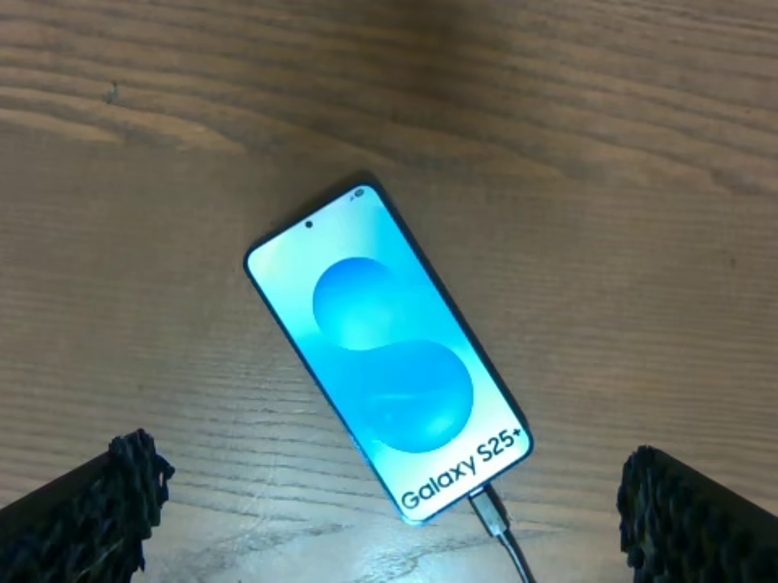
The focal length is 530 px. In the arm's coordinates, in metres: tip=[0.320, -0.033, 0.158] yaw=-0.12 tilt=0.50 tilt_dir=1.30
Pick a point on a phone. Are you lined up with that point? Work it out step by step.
Phone: pixel (349, 285)
Spot straight below the gripper: (362, 375)
Gap right in the picture ≈ -0.007 m
Gap up in the picture ≈ 0.043 m
Picture right, in the arm's axes = (cos(yaw), sin(yaw)) = (cos(-0.12), sin(-0.12)) = (0.993, -0.120)
Picture up, in the arm's axes = (-sin(yaw), cos(yaw)) = (0.120, 0.993)
Move = gap right * picture right + gap up * picture up = -0.007 * (0.993, -0.120) + 0.043 * (0.120, 0.993) = (-0.002, 0.044) m
New position = tip + move = (0.320, -0.033) + (-0.002, 0.044) = (0.318, 0.011) m
Distance to move = sqrt((-0.002)^2 + 0.044^2) = 0.044 m
Lined up (within 0.02 m)? 0.044 >= 0.02, so no
